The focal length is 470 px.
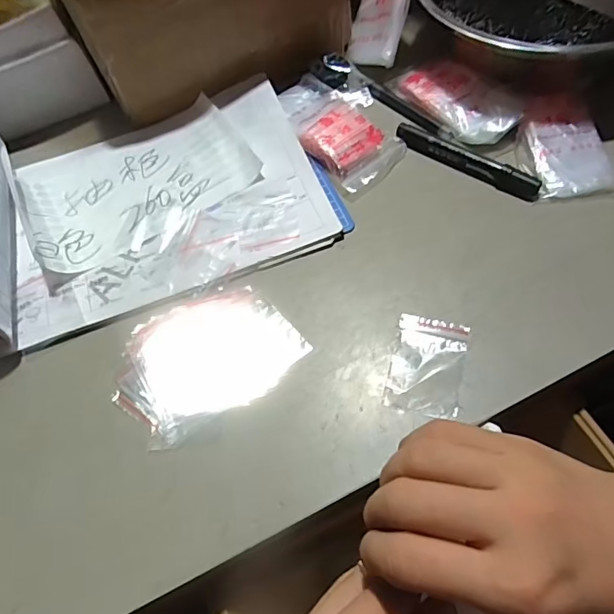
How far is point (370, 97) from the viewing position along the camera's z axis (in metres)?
0.472

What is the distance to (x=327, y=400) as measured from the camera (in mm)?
309

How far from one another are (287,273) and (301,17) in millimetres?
272

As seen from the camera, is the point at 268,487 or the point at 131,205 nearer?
the point at 268,487

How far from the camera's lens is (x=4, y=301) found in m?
0.364

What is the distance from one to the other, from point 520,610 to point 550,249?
0.275 meters

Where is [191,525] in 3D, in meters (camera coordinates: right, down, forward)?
(-0.070, 0.133, 0.283)

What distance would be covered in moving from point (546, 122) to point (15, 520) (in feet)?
1.645

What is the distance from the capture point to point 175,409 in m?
0.321

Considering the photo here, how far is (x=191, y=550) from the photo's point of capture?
0.274 m

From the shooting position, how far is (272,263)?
37.6cm

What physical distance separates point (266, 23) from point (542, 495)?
0.459 m

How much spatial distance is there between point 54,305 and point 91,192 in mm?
125

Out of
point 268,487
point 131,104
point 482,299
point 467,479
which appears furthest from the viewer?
point 131,104

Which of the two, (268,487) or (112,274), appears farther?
(112,274)

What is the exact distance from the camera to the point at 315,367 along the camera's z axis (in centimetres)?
32.4

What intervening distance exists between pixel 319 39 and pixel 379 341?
0.341 meters

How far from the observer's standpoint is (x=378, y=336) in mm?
331

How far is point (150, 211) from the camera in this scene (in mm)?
427

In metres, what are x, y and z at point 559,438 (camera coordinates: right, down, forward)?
(0.183, 0.095, 0.326)

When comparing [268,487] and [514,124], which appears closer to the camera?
[268,487]

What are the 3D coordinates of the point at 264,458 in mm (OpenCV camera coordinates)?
(-27, 97, 297)

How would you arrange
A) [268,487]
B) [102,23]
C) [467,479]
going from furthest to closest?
[102,23] > [268,487] > [467,479]
